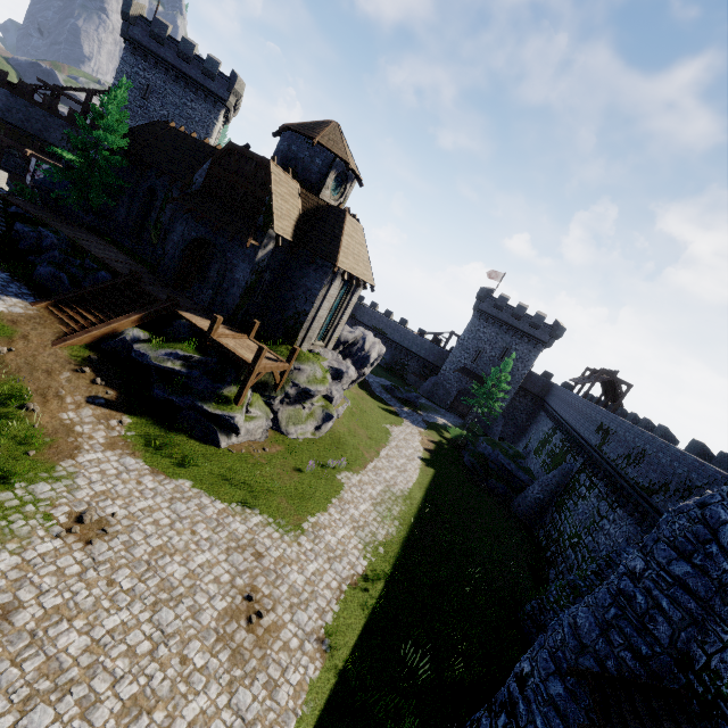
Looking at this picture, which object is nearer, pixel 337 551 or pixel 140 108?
pixel 337 551

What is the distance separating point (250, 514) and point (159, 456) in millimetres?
4351

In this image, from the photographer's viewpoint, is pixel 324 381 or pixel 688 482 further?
pixel 324 381

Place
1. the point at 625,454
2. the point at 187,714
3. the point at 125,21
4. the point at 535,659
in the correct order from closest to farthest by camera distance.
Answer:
the point at 187,714 → the point at 535,659 → the point at 625,454 → the point at 125,21

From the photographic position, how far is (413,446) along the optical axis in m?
30.5

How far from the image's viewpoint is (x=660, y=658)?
7.57m

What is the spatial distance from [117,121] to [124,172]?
3.90m

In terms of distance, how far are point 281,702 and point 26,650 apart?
570cm

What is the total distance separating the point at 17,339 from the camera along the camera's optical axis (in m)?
14.2

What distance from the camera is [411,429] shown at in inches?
1361

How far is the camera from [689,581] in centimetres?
780

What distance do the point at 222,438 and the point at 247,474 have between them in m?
2.18

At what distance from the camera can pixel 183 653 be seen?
8.86 metres

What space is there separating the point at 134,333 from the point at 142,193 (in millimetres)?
15644

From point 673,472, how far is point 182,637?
18.8 m

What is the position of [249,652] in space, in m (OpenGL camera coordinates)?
(-3.03, -7.64, -9.64)

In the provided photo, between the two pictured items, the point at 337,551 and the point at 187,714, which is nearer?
the point at 187,714

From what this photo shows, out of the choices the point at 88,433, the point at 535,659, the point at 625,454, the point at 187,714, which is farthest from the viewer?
the point at 625,454

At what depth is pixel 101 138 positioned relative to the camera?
76.2 feet

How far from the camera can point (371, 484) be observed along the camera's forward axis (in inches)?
830

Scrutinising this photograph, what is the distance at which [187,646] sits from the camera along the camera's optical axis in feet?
29.6

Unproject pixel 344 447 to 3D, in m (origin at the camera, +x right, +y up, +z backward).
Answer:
(-1.28, -5.36, -23.34)

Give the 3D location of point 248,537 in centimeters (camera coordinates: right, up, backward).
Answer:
(-414, -622, -1305)
